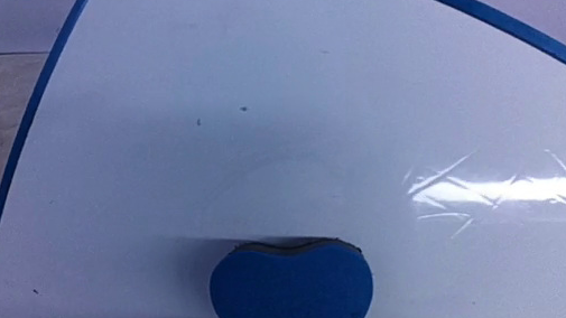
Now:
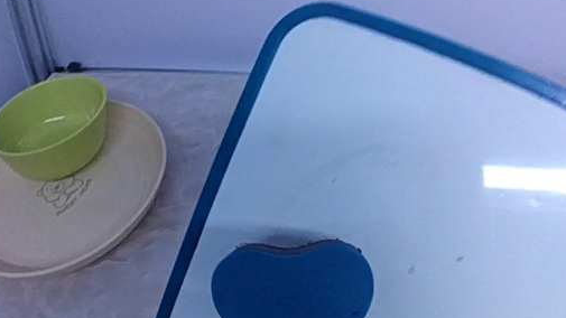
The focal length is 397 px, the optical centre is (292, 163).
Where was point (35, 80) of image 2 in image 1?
out of view
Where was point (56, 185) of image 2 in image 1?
out of view
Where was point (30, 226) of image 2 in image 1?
out of view
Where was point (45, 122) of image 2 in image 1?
out of view
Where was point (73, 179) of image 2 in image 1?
out of view
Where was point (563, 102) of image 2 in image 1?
moved
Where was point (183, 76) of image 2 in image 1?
[16, 57]
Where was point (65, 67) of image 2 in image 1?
out of view
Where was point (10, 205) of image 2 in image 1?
out of view
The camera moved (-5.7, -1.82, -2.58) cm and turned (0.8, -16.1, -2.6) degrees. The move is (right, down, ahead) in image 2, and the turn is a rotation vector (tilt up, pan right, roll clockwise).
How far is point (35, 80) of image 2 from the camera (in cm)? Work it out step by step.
Same point in image 1: out of view, so can't triangulate
Depth by eye ≈ 46.1 cm
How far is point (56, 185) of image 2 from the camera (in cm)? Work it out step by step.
Same point in image 1: out of view, so can't triangulate
Depth by eye ≈ 29.4 cm
